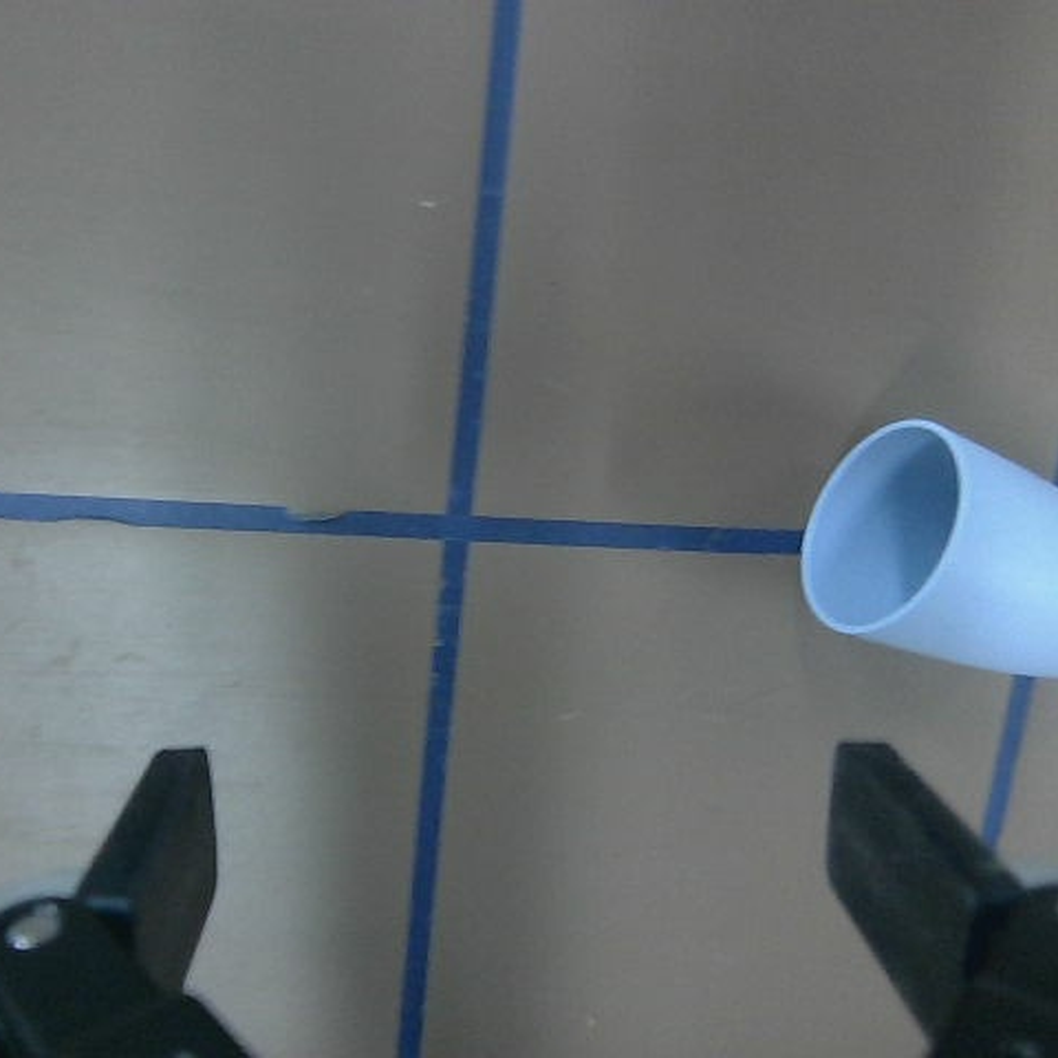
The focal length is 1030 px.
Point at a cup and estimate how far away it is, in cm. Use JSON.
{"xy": [1012, 594], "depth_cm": 33.5}
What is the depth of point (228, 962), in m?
0.411
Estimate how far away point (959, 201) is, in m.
0.383
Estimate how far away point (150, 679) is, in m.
0.387
